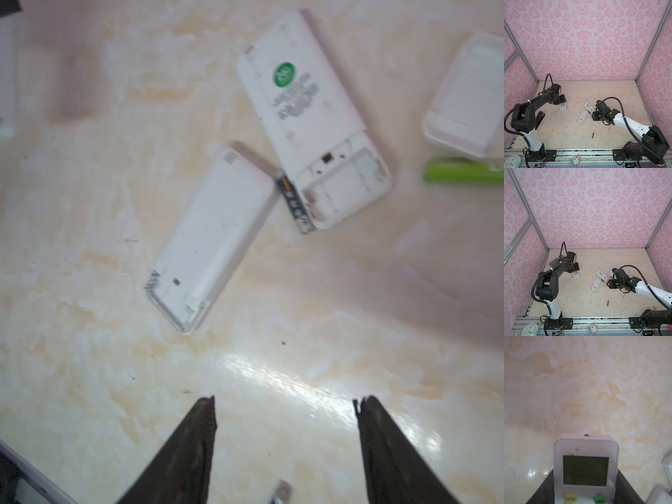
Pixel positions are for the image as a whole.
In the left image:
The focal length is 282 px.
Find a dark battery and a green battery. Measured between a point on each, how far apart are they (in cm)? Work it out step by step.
Dark battery: pixel (294, 203), depth: about 18.4 cm
Green battery: pixel (470, 172), depth: about 14.8 cm
Difference across the image: about 9.3 cm
Depth difference = 18.4 - 14.8 = 3.6 cm
Distance = sqrt(difference across the image^2 + depth difference^2) = sqrt(9.3^2 + 3.6^2) = 10.0 cm
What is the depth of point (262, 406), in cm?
19.8
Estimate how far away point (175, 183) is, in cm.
23.0
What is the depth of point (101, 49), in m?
0.265
